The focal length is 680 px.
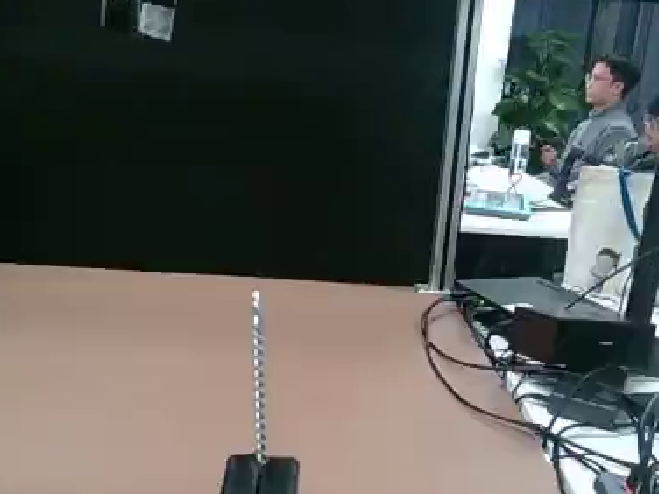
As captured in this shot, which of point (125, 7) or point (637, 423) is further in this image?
point (637, 423)

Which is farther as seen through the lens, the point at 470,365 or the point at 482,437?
the point at 470,365

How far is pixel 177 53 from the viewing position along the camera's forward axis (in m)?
1.254

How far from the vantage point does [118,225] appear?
1.341 meters

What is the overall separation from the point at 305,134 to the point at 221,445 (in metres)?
0.692

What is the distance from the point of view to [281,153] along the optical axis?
1.304 meters

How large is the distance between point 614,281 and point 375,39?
68.3 cm

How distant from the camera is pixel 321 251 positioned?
135.3 centimetres

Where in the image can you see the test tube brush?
[258, 374]

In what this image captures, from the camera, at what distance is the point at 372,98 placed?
127.8cm

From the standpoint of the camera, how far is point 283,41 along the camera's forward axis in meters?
1.249

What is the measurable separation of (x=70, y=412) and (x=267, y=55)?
2.425 ft

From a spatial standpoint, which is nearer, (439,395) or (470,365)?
(439,395)

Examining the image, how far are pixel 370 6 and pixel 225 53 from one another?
280 mm

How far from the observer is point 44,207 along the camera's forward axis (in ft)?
4.370

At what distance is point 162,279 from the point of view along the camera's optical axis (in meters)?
1.329

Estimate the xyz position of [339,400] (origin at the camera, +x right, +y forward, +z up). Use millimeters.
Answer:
(12, 898, -203)

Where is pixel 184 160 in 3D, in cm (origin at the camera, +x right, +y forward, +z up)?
(-28.1, 130.7, 16.8)
